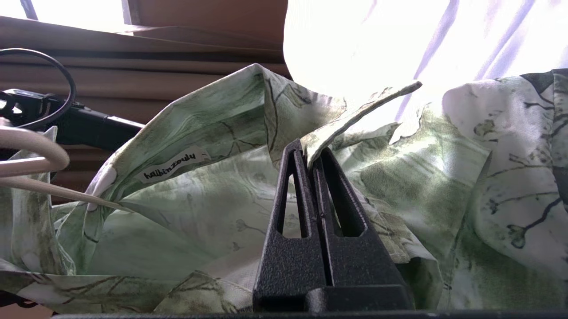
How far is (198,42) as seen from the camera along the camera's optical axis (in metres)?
1.297

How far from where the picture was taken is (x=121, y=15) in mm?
1332

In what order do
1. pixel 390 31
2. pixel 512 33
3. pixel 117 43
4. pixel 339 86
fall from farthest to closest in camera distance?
pixel 117 43, pixel 339 86, pixel 390 31, pixel 512 33

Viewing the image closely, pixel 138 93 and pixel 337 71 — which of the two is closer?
pixel 337 71

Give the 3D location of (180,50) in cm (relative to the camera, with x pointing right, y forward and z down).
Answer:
(-47.0, 126.6, -48.9)

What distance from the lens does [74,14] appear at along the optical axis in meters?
1.302

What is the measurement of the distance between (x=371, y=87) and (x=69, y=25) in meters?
1.353

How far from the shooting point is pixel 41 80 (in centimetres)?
120.1

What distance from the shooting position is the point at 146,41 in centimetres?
122.4

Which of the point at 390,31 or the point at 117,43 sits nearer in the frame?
the point at 390,31

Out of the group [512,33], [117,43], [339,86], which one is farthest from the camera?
[117,43]

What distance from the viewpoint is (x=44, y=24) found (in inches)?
44.33

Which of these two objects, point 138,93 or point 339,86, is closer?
point 339,86

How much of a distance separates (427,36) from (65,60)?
147.7cm

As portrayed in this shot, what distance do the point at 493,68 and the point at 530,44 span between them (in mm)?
24

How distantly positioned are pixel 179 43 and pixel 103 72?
1.190ft

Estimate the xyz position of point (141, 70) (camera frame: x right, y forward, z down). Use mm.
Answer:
(-653, 1281, -405)

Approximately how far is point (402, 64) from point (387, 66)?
0.025m

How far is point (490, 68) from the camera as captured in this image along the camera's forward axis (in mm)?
200

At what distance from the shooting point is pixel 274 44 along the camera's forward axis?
1382mm

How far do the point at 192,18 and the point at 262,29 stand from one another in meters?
0.317

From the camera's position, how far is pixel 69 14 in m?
1.299

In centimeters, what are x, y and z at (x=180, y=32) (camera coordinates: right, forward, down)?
(-47.1, 127.2, -57.1)
